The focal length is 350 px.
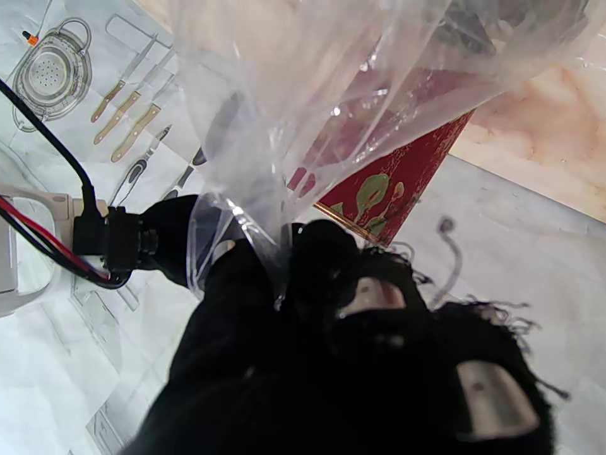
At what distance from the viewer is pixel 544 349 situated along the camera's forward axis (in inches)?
14.81

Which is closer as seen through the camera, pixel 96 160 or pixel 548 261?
pixel 548 261

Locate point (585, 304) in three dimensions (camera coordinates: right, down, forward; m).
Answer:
(0.337, 0.092, 0.376)

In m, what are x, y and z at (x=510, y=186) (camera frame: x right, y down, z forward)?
(0.290, -0.058, 0.456)

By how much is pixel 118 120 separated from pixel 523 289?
2.770 feet

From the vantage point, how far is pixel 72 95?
35.53 inches

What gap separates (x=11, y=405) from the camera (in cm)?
65.2

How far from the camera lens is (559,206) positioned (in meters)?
0.424

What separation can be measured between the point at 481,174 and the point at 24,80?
1.116 meters

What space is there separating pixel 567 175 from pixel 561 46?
0.198 metres

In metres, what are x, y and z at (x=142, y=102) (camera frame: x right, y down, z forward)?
(-0.344, -0.269, 0.789)

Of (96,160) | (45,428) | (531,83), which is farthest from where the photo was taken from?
(96,160)

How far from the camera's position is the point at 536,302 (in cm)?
39.6

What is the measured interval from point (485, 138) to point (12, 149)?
3.489 feet

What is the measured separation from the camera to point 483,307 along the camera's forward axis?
0.415 metres

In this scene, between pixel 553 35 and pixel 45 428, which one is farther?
pixel 45 428

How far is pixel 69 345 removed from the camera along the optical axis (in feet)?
2.126

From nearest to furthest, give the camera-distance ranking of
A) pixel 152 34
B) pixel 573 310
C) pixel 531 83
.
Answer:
pixel 531 83, pixel 573 310, pixel 152 34

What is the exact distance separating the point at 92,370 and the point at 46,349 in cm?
12.3

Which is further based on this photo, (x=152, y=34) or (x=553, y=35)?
(x=152, y=34)

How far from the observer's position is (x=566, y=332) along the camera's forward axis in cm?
37.4

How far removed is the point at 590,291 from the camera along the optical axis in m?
0.379

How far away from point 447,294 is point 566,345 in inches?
5.67
